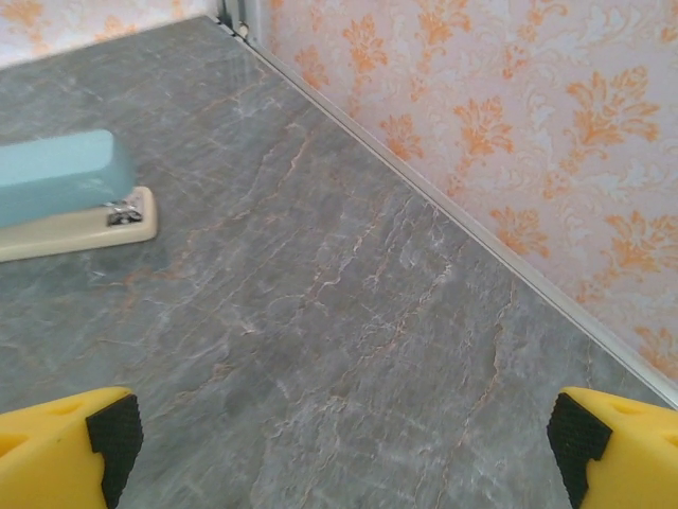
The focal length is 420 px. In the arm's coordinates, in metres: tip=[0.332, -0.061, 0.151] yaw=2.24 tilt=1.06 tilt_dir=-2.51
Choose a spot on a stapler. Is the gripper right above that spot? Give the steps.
Stapler: pixel (69, 195)
Going straight down, the gripper lands at: (324, 478)
Error right in the picture ≈ -0.149 m
Error up in the picture ≈ 0.133 m
Picture right, in the arm's axes = (cos(yaw), sin(yaw)) = (cos(2.24), sin(2.24)) = (-0.620, 0.784)
Picture up, in the arm's axes = (-sin(yaw), cos(yaw)) = (-0.784, -0.620)
Move = error right × picture right + error up × picture up = -0.149 × (-0.620, 0.784) + 0.133 × (-0.784, -0.620) = (-0.012, -0.199) m
Target = tip + move = (0.332, -0.061) + (-0.012, -0.199) = (0.320, -0.260) m
Length of the move = √((-0.012)² + (-0.199)²) = 0.199 m
Lined up (within 0.02 m)? 0.199 ≥ 0.02, so no
